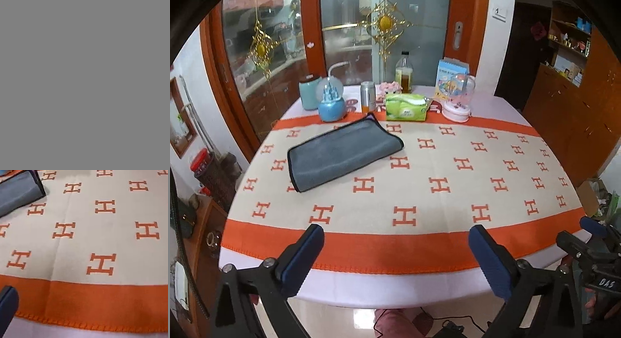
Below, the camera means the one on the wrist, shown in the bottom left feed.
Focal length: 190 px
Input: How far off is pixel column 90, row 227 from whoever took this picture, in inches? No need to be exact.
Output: 15 inches
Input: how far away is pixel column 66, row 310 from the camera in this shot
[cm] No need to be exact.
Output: 30 centimetres
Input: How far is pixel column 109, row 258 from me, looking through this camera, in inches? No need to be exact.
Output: 13 inches
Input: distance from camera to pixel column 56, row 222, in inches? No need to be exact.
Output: 16 inches
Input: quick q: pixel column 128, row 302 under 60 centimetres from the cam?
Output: Yes
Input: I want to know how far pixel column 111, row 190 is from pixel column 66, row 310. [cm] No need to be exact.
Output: 31 centimetres
